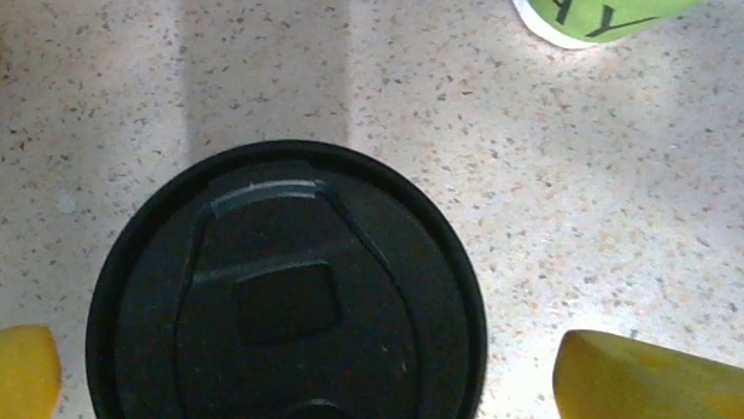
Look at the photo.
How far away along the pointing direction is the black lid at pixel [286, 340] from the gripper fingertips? 1.4 cm
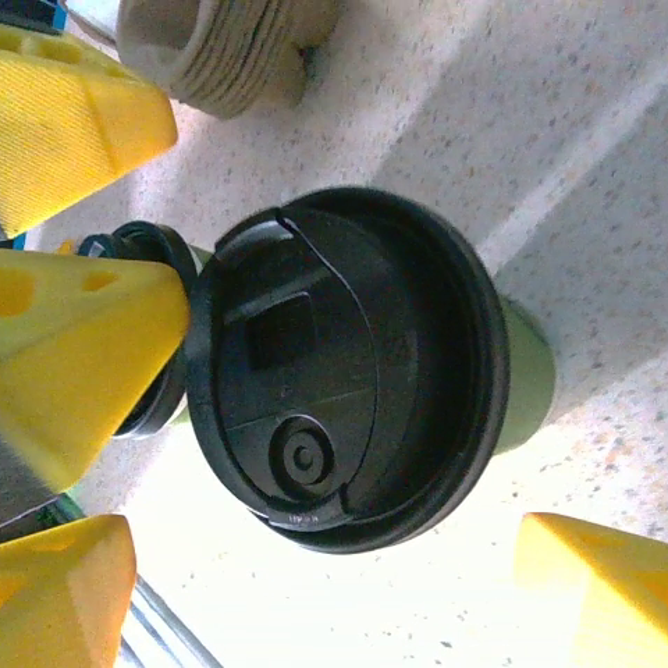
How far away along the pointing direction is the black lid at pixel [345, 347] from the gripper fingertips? 3.4 cm
